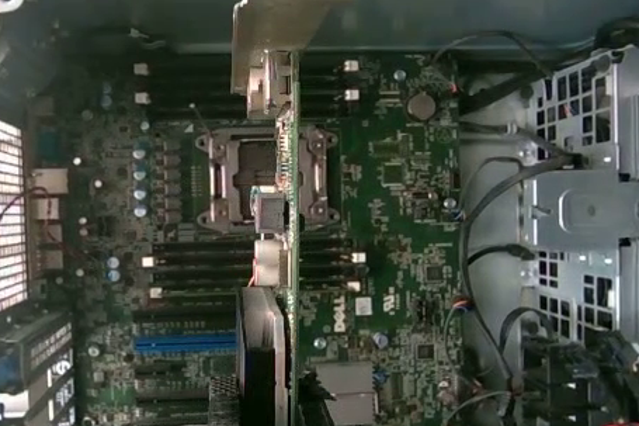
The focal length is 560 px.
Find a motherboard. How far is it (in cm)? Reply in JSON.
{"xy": [163, 155], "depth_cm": 39.8}
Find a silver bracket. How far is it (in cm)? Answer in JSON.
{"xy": [582, 208], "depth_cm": 33.1}
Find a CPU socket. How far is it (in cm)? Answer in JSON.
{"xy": [240, 152], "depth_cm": 40.0}
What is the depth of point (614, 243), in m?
0.332
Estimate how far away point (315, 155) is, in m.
0.400
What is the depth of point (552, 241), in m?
0.330
